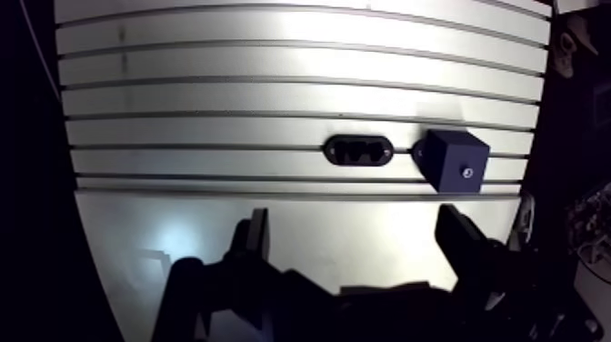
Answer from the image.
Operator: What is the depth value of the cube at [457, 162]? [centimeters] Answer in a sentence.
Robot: From the viewpoint of this photo, the cube at [457, 162] is 44.9 cm away.
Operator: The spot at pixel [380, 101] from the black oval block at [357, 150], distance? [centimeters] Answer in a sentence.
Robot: The direct distance between the spot at pixel [380, 101] and the black oval block at [357, 150] works out to 7.9 cm.
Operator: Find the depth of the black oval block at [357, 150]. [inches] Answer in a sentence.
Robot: From where the picture was taken, the black oval block at [357, 150] is about 19.4 in away.
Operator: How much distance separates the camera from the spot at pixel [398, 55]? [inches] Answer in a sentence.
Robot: Measured from the camera, the spot at pixel [398, 55] is 18.0 in away.
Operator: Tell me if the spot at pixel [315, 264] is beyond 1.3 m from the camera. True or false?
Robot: false
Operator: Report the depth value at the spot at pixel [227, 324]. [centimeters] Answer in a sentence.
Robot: The spot at pixel [227, 324] lies at roughly 63.7 cm from the camera.
